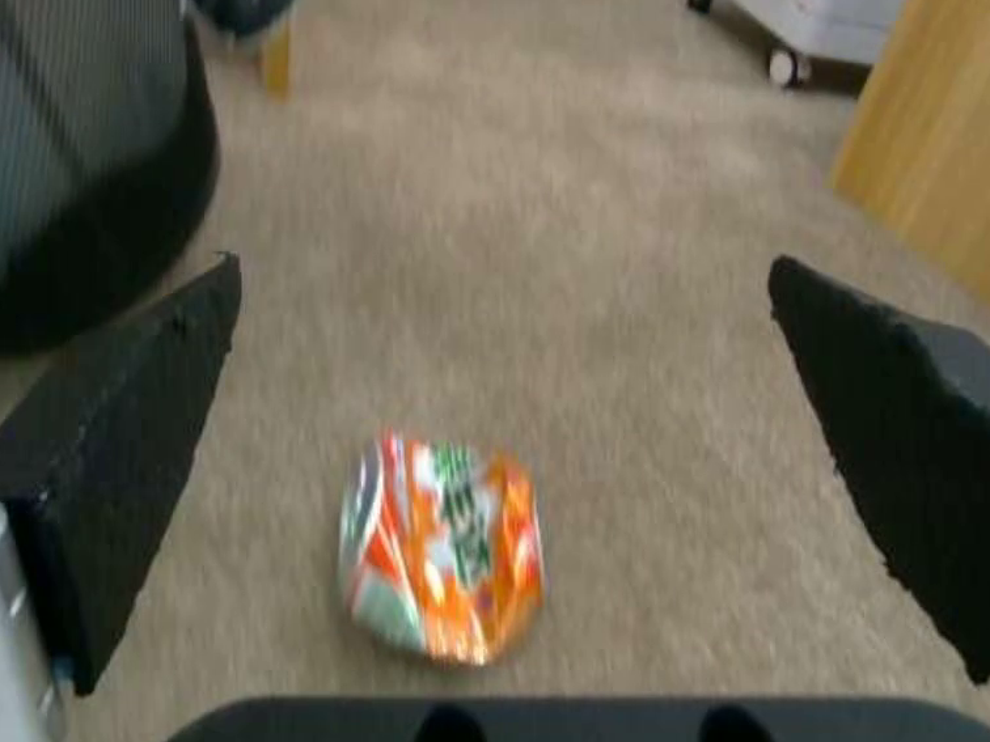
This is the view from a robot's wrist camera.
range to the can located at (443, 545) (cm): 32
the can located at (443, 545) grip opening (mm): 103
